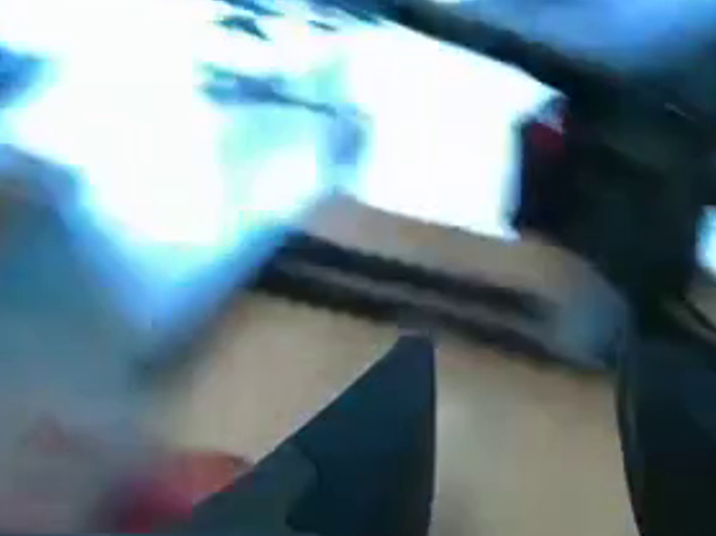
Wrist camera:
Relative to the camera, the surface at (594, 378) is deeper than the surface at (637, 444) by 0.574 metres.
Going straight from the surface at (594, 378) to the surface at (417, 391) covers 0.615 metres.
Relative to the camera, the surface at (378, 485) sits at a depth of 0.067 metres.
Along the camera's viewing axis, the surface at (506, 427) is 0.631 metres out.
